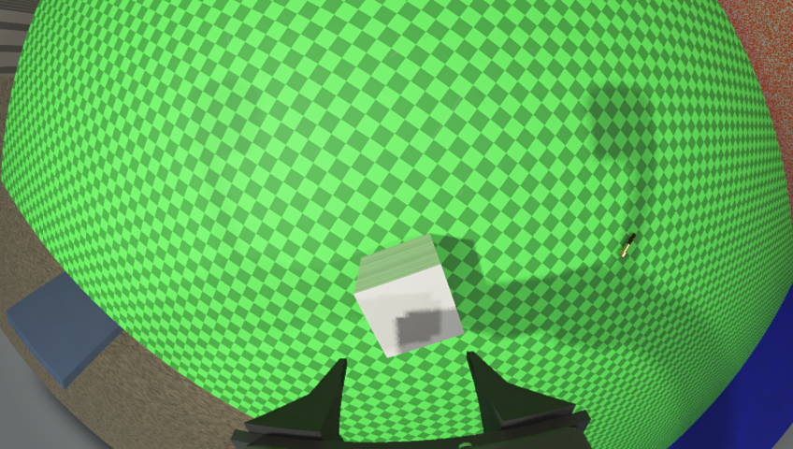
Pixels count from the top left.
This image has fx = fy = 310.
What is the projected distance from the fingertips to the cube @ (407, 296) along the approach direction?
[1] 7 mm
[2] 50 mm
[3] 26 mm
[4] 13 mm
[2]
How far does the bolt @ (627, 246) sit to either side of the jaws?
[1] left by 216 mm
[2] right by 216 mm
[2]
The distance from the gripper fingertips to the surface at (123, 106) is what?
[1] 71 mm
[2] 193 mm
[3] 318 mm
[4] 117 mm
[3]
